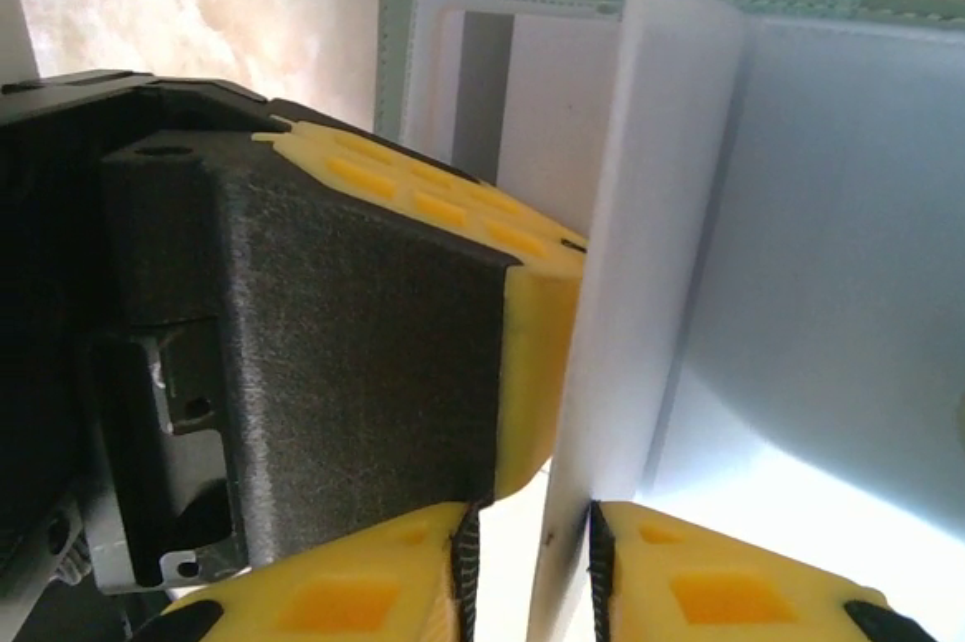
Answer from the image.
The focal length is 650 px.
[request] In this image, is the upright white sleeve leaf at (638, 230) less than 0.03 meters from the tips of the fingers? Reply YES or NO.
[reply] NO
